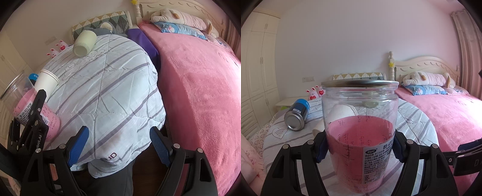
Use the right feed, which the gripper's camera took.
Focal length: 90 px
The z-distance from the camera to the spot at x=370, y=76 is 114.0 cm.
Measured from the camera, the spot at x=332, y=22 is 102.0 cm away.
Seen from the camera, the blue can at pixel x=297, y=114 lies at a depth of 19.8 cm.
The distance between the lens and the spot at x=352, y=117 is 6.7 cm.
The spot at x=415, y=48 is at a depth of 108.7 cm.
